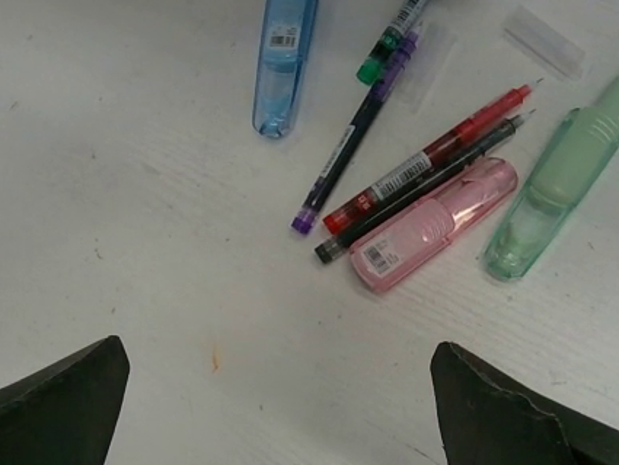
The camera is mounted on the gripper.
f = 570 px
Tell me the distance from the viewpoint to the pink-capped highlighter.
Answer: Its depth is about 26.1 centimeters.
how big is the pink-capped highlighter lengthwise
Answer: It comes to about 8.5 centimeters.
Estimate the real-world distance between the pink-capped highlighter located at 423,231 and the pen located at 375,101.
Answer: Best guess: 7.3 centimeters.
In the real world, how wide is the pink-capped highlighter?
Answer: It measures about 2.4 centimeters.
